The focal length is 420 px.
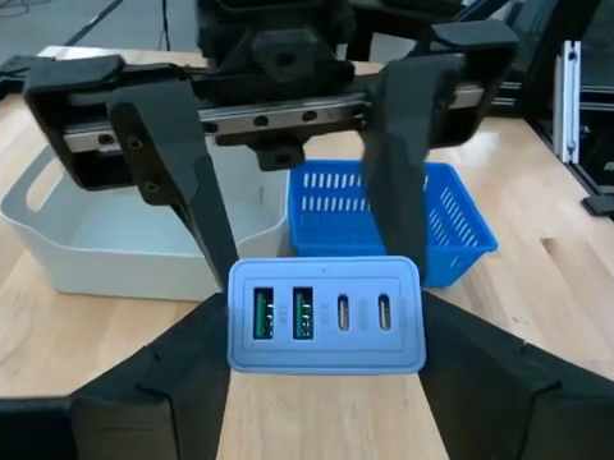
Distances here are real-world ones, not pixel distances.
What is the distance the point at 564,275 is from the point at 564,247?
1.57 inches

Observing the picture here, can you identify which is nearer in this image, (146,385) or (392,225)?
(146,385)

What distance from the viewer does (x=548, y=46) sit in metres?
0.540

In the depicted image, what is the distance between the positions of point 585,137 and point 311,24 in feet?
2.015

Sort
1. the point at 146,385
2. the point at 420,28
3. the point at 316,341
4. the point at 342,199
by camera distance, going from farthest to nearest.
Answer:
the point at 420,28 > the point at 342,199 > the point at 316,341 > the point at 146,385

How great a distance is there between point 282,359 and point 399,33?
2.615 ft

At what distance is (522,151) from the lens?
53.1cm

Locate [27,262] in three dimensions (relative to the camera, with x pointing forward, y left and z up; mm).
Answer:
(326, 232, -27)

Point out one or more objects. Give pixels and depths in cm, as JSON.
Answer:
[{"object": "light-blue USB charger", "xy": [328, 314], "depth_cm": 9.5}]

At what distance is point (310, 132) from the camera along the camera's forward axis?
17.8 cm

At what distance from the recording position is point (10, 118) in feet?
1.592

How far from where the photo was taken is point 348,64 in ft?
0.532

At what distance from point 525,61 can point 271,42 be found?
1.799 feet

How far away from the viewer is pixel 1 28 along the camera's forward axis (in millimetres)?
2886

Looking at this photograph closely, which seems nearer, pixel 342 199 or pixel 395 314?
pixel 395 314

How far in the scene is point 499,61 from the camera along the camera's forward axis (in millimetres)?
166

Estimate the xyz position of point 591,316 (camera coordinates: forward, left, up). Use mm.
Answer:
(344, -227, -69)

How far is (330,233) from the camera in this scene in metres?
0.387
